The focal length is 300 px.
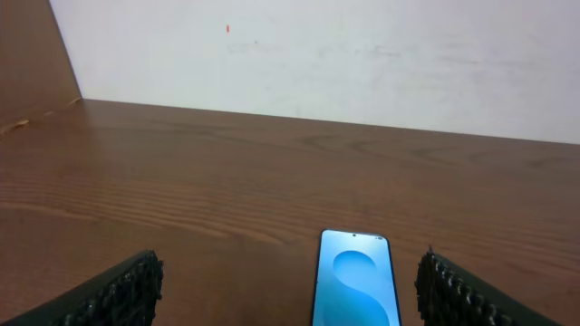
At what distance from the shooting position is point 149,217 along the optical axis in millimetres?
345

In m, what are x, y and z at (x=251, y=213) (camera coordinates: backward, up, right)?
(-0.361, -0.061, -0.050)

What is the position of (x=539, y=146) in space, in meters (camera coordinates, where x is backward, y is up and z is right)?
(-0.560, 0.033, 0.475)

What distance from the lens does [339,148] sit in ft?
1.684

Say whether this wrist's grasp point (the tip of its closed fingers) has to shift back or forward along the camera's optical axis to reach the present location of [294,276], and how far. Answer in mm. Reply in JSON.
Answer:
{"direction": "forward", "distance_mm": 191}

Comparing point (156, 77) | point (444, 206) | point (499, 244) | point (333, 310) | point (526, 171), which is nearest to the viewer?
point (333, 310)

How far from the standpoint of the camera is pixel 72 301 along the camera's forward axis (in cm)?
6.1

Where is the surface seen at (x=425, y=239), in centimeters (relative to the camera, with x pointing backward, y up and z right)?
(-33.7, -8.8, 15.3)

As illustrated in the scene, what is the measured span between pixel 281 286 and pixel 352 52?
0.431 m

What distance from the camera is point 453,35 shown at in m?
0.507

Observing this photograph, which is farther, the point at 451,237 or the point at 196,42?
the point at 196,42

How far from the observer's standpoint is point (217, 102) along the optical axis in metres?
0.621

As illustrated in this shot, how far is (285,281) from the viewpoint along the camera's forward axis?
281 millimetres

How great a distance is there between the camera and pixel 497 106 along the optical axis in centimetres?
55.9

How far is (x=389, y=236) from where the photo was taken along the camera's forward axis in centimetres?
33.7

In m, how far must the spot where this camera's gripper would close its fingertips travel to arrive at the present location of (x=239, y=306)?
0.191

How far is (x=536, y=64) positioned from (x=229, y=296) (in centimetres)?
62.3

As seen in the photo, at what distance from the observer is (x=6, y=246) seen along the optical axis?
0.982ft

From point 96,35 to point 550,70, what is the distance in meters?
0.857

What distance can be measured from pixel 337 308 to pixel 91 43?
67.0 centimetres

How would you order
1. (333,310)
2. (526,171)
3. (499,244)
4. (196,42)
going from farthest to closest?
(196,42)
(526,171)
(499,244)
(333,310)

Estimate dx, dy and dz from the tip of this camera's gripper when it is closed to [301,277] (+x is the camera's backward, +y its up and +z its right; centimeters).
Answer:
(-19.1, -7.8, 1.0)

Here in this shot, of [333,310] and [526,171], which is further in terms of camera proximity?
[526,171]

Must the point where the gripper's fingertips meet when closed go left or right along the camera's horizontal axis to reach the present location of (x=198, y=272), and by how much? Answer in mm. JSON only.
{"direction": "left", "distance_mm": 91}

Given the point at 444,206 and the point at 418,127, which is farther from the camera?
the point at 418,127

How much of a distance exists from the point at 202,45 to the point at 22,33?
0.312m

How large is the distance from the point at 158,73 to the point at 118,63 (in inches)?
3.40
